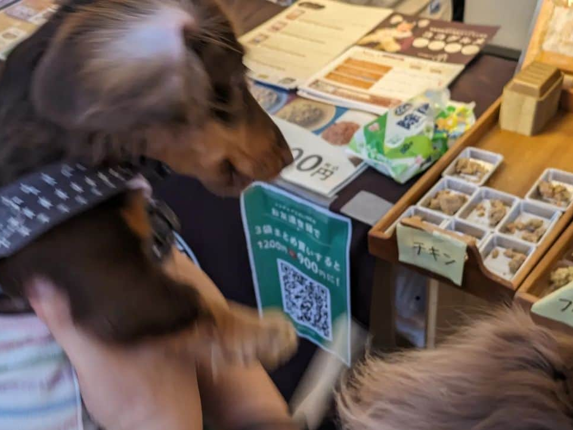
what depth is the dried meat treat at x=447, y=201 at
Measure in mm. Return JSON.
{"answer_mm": 1264}

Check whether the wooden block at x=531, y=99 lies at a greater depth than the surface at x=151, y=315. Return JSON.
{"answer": true}

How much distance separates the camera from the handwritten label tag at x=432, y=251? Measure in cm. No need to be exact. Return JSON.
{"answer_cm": 120}

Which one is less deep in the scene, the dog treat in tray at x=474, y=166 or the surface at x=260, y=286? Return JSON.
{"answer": "dog treat in tray at x=474, y=166"}

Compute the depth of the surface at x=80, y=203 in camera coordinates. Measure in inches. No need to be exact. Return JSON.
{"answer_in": 38}

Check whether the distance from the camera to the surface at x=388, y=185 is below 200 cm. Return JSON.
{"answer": true}

